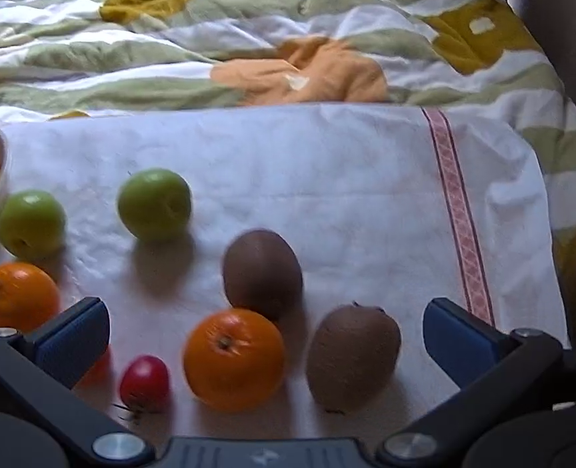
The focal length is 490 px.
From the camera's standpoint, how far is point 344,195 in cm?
37.9

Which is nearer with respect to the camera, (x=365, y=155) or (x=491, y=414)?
(x=491, y=414)

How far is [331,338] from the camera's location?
10.38 inches

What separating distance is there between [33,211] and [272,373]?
8.21 inches

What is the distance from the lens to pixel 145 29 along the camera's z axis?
0.902 m

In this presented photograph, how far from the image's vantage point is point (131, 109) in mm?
761

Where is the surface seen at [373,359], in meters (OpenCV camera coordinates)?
(0.045, 0.066, 0.254)

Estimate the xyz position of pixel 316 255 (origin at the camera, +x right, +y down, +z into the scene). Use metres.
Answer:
(0.020, 0.015, 0.345)

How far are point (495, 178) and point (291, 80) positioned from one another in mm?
476

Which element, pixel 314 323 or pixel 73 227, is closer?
pixel 314 323

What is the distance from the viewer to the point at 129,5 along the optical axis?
3.204 ft

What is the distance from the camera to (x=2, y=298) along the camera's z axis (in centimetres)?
27.7

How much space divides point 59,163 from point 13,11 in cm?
87.6

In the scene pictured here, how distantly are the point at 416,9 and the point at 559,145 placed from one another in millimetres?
486

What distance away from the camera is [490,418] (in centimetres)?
6.7

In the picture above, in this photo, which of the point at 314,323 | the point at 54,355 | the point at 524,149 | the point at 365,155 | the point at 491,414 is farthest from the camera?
the point at 365,155

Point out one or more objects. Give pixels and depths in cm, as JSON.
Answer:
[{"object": "rumpled quilt", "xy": [189, 41], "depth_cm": 87.1}]

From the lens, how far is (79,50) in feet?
2.849
